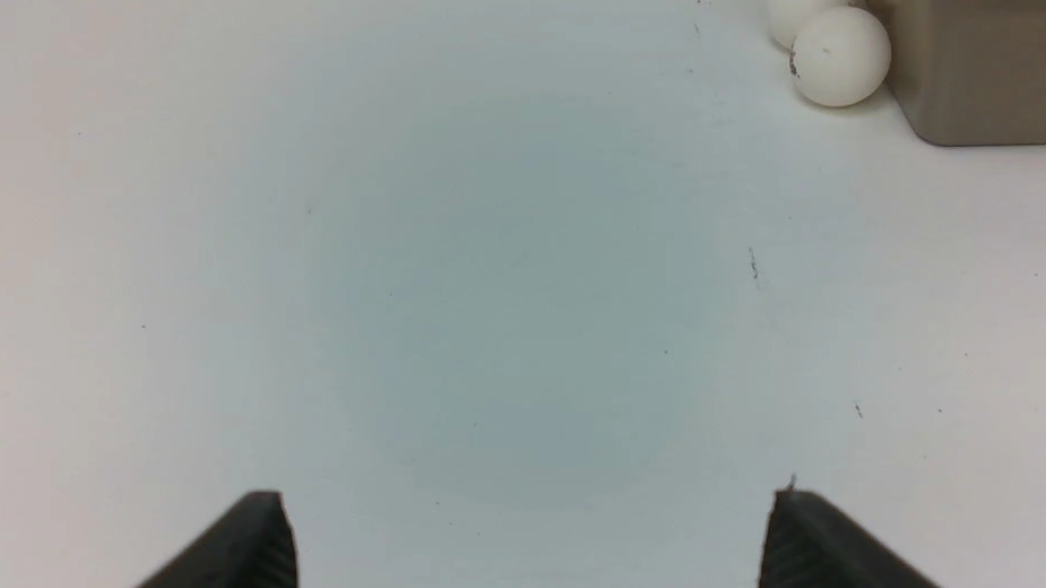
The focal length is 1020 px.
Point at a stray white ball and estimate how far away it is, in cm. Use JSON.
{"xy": [843, 44], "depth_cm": 40.7}
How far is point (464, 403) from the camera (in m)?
0.31
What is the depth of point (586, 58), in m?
0.47
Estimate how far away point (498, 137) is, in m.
0.42
